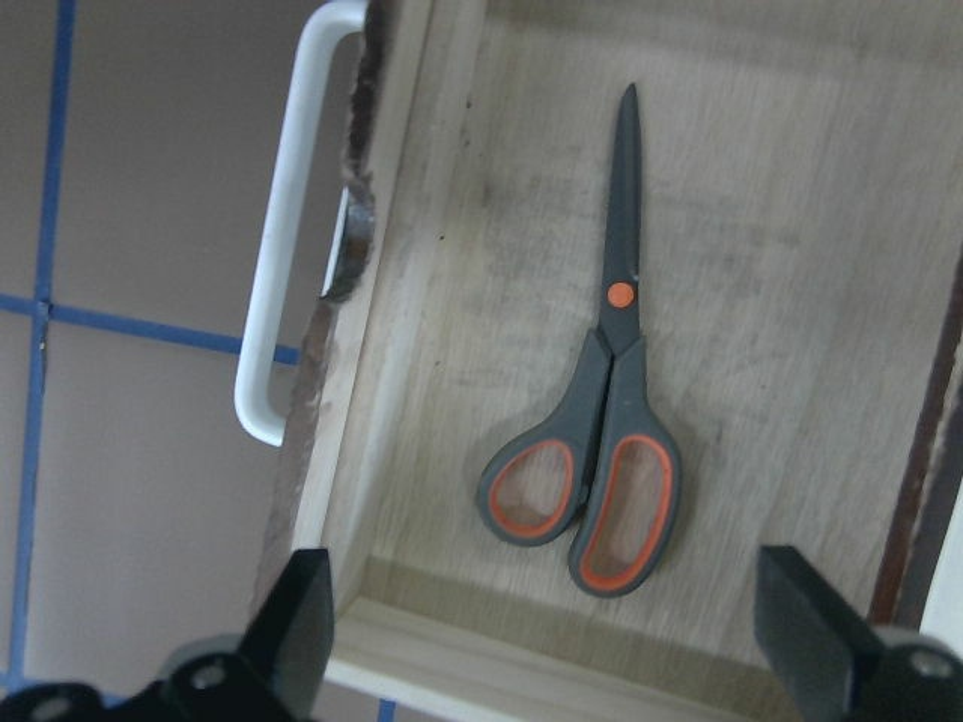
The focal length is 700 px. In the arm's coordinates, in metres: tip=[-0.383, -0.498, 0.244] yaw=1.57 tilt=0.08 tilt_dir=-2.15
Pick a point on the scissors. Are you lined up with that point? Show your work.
Scissors: at (599, 459)
Spot straight below the gripper: (538, 492)
Error right in the picture ≈ 0.023 m
Error up in the picture ≈ 0.015 m
Picture right, in the arm's axes = (cos(yaw), sin(yaw)) = (cos(1.57), sin(1.57)) = (0.001, 1.000)
Picture up, in the arm's axes = (-sin(yaw), cos(yaw)) = (-1.000, 0.001)
Move = error right * picture right + error up * picture up = 0.023 * (0.001, 1.000) + 0.015 * (-1.000, 0.001) = (-0.015, 0.023) m
New position = tip + move = (-0.383, -0.498) + (-0.015, 0.023) = (-0.398, -0.475) m
Length of the move = sqrt((-0.015)^2 + 0.023^2) = 0.027 m
Lined up (within 0.02 m)? 0.027 >= 0.02, so no
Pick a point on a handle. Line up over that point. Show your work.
Handle: at (620, 540)
Spot straight below the gripper: (538, 492)
Error right in the picture ≈ 0.032 m
Error up in the picture ≈ -0.018 m
Picture right, in the arm's axes = (cos(yaw), sin(yaw)) = (cos(1.57), sin(1.57)) = (0.001, 1.000)
Picture up, in the arm's axes = (-sin(yaw), cos(yaw)) = (-1.000, 0.001)
Move = error right * picture right + error up * picture up = 0.032 * (0.001, 1.000) + (-0.018) * (-1.000, 0.001) = (0.018, 0.032) m
New position = tip + move = (-0.383, -0.498) + (0.018, 0.032) = (-0.365, -0.466) m
Length of the move = sqrt(0.018^2 + 0.032^2) = 0.037 m
Lined up before moving (within 0.02 m)? 0.037 >= 0.02, so no
